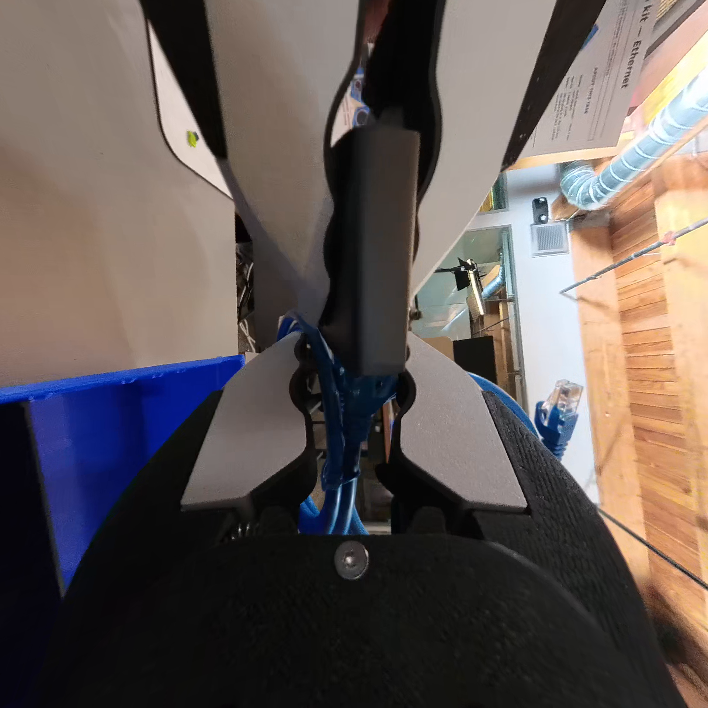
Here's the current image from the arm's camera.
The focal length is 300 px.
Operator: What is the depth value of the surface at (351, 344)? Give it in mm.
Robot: 80 millimetres.
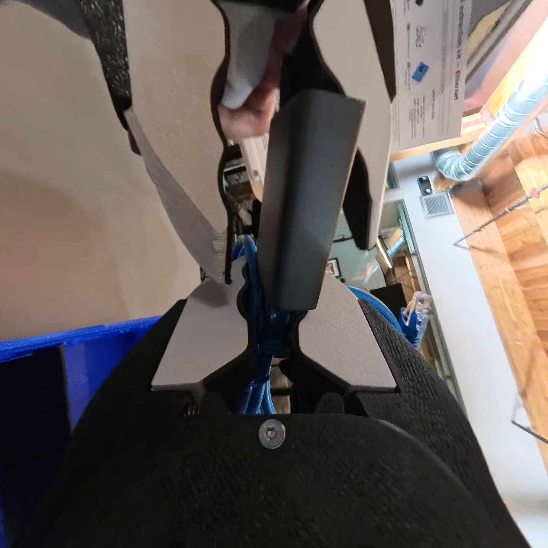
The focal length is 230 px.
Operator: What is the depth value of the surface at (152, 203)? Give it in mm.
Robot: 397 millimetres.
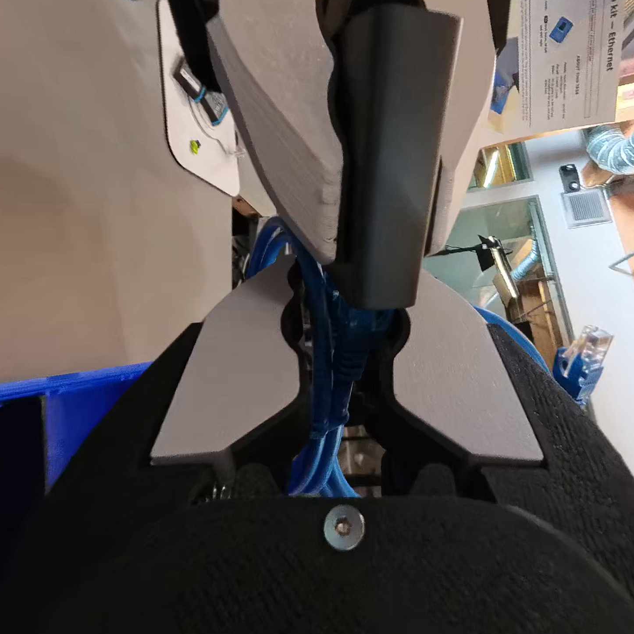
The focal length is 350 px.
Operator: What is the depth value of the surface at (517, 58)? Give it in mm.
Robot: 452 millimetres.
